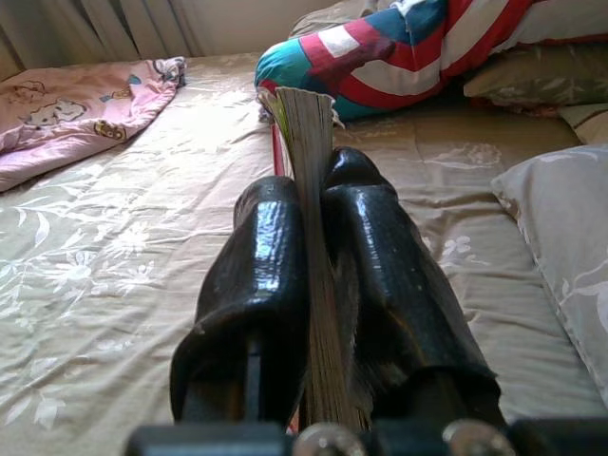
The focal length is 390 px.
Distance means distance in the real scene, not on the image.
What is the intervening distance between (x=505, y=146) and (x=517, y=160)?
0.048 meters

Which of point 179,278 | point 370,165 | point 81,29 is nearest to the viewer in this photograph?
point 370,165

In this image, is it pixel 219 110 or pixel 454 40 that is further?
pixel 219 110

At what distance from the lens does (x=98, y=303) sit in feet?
1.879

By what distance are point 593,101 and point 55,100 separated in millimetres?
1395

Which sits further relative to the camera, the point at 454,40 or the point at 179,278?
the point at 454,40

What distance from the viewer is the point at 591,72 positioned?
698 mm

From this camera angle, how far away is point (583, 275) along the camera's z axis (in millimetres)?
419

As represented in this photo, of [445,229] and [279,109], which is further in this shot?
[445,229]

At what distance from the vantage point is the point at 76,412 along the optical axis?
0.446m

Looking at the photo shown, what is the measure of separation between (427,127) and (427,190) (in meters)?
0.214

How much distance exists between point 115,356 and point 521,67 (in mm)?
840

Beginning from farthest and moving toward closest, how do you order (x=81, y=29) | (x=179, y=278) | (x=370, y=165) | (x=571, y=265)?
(x=81, y=29), (x=179, y=278), (x=571, y=265), (x=370, y=165)

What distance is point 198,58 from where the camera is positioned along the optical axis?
4.466 ft

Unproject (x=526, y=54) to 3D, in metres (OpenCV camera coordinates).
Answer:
(0.426, -0.319, 0.702)

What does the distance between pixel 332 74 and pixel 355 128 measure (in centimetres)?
12.9

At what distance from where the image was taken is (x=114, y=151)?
92.7cm

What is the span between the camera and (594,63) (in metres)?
0.692

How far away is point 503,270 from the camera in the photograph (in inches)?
20.66

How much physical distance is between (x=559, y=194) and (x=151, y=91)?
106.3cm

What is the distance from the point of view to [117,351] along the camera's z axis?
504 millimetres

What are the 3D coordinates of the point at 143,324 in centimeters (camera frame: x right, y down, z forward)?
(-21.9, 14.0, 53.3)

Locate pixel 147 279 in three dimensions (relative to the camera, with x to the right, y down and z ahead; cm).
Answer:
(-23.9, 8.7, 59.8)
